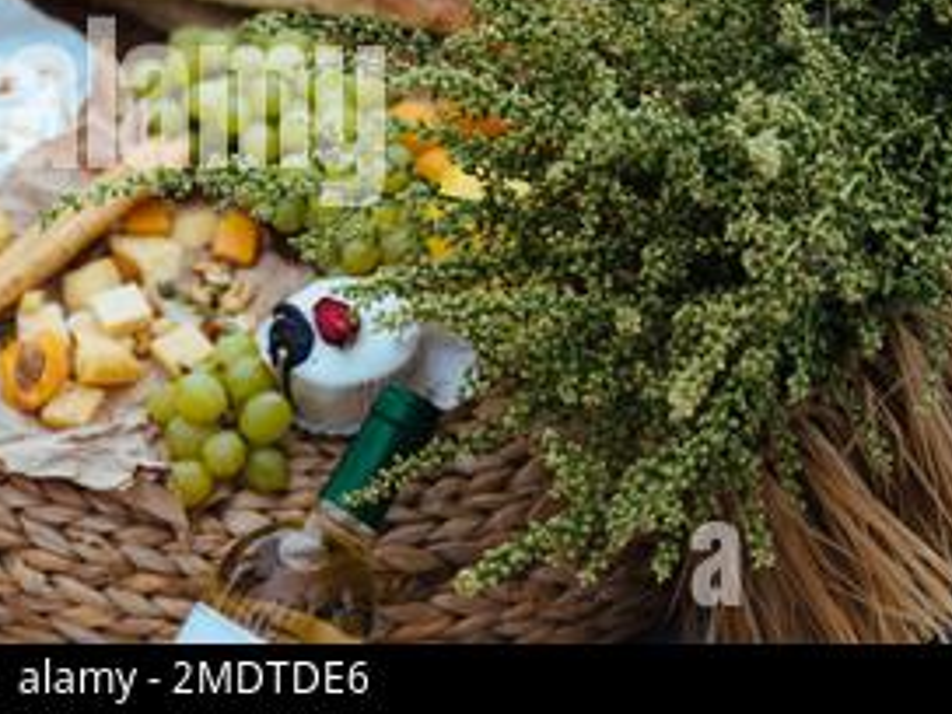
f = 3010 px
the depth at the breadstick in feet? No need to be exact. The depth is 5 ft.
